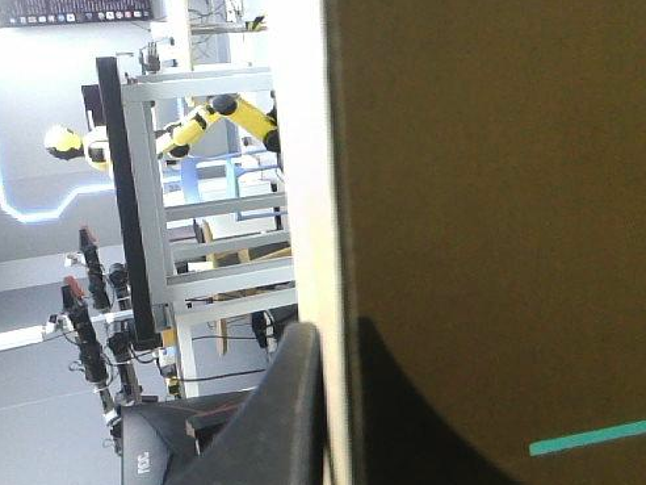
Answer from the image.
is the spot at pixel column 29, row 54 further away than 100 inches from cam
Yes
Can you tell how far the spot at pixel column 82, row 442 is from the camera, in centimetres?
438.5 centimetres
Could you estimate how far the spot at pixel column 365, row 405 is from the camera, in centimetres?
8.7 centimetres
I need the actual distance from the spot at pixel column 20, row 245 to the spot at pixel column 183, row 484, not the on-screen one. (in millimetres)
6393 millimetres
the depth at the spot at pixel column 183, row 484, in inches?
2.8 inches
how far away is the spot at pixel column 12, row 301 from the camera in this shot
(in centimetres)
567.4 centimetres
